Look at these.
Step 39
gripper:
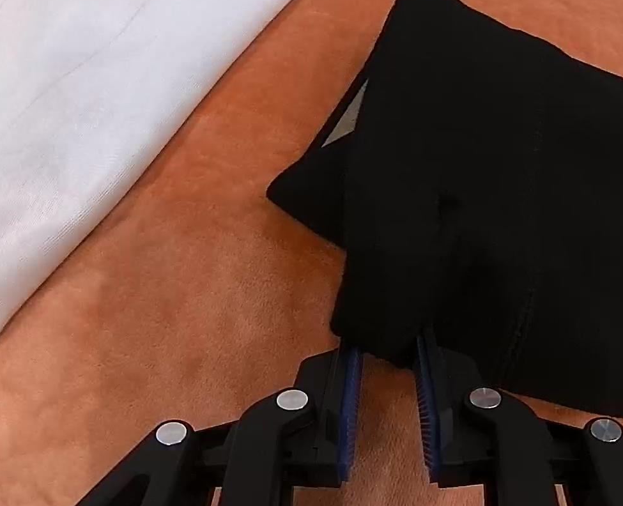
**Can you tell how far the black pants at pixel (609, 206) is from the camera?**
12.5 centimetres

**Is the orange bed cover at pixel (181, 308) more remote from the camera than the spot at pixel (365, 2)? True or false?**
false

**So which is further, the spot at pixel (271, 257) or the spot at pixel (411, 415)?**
the spot at pixel (271, 257)

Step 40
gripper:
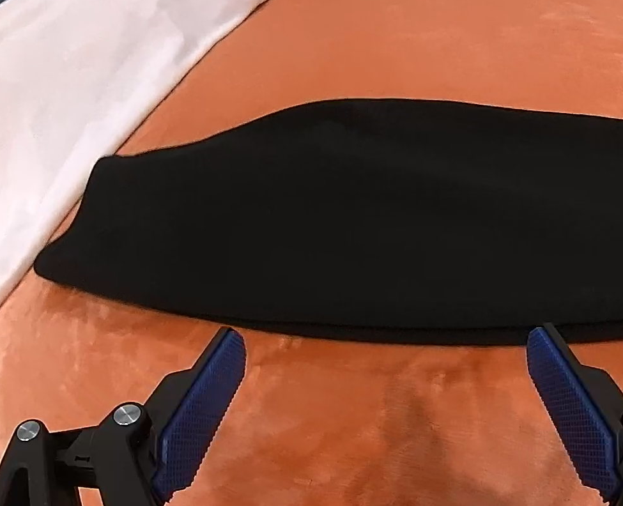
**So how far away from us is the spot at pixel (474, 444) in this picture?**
14.3 centimetres

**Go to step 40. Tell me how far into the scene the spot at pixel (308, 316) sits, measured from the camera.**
21.3 centimetres

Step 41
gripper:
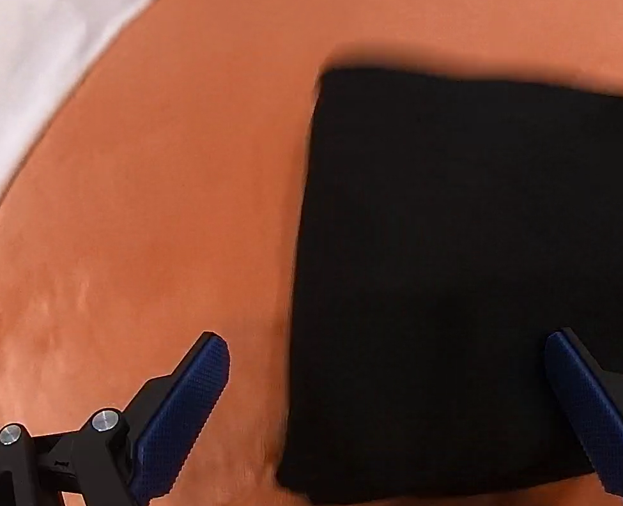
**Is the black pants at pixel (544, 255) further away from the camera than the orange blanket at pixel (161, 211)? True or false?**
false

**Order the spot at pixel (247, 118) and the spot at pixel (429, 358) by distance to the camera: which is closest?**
the spot at pixel (429, 358)

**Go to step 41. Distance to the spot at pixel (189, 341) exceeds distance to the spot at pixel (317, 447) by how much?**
6.1 centimetres

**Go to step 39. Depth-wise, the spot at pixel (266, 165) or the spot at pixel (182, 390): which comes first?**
the spot at pixel (182, 390)

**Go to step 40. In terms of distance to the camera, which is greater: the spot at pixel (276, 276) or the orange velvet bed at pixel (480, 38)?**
the orange velvet bed at pixel (480, 38)

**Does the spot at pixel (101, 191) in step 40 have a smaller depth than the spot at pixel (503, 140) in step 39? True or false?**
false

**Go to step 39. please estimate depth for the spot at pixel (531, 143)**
13.5 centimetres

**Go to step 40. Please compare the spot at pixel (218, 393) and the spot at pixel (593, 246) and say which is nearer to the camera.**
the spot at pixel (218, 393)

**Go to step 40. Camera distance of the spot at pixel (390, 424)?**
16.4 centimetres

